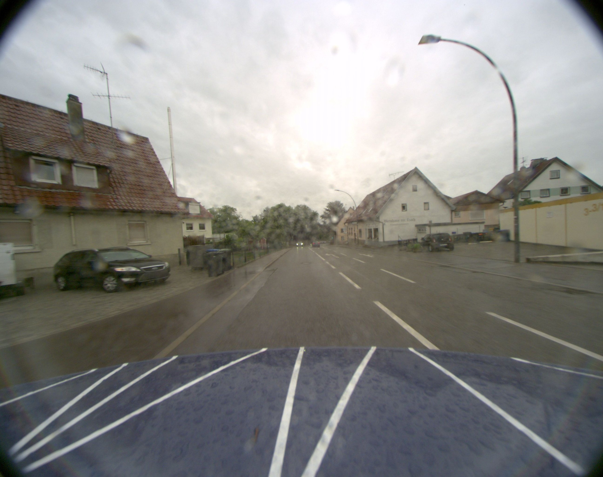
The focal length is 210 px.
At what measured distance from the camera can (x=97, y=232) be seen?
1056 cm

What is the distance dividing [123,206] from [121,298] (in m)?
7.32

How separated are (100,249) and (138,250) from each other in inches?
62.4

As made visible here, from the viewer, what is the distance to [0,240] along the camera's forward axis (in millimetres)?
8295

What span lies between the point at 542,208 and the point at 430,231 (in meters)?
11.2

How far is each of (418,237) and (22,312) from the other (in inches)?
1292

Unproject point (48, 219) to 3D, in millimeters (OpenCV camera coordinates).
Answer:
(-11081, -933, 9238)

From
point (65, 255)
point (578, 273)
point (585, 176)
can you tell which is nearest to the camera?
point (578, 273)

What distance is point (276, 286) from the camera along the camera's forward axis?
301 inches

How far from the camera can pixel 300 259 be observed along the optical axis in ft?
57.1

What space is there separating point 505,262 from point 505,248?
7522mm

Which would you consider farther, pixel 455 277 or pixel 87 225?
pixel 87 225

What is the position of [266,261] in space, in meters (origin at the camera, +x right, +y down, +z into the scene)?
(-2.59, 1.49, 15.17)

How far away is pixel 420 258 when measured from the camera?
14.5 m

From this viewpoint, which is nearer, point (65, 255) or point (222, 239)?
point (65, 255)

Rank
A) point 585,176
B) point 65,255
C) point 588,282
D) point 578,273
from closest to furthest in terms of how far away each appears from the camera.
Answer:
point 588,282 < point 578,273 < point 65,255 < point 585,176

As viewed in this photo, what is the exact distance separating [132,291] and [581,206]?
73.3ft

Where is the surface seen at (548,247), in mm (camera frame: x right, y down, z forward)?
(16469, 417, 14179)

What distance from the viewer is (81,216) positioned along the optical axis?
1007 cm

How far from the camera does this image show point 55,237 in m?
9.38

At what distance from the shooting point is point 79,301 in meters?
6.58

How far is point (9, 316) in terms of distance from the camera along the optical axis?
5370 mm

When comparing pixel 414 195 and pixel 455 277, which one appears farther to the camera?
pixel 414 195
